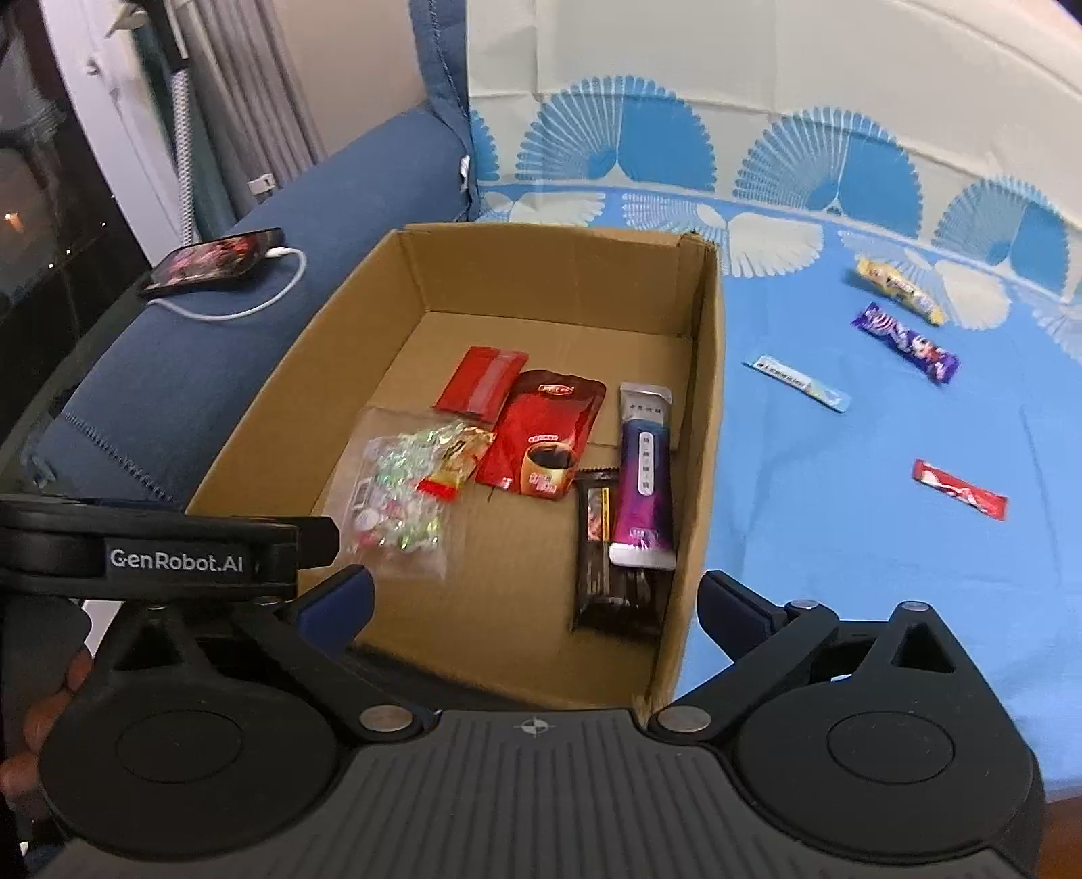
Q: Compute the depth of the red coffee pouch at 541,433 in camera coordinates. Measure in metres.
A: 0.375 metres
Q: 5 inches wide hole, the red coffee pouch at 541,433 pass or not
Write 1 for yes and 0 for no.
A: 1
